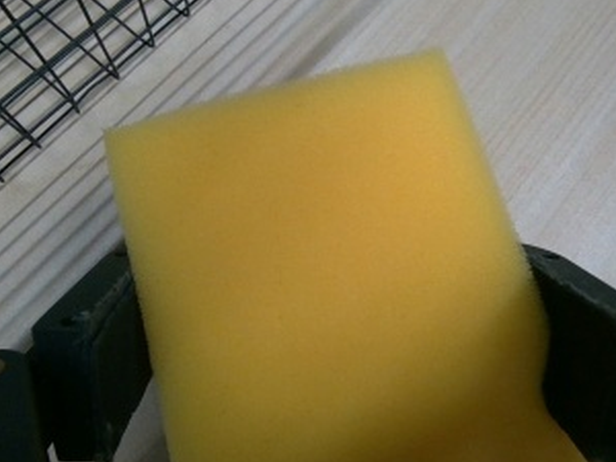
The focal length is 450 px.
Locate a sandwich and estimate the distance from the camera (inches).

This image doesn't seem to have a sandwich in it.

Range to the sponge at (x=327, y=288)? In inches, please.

3.0 inches

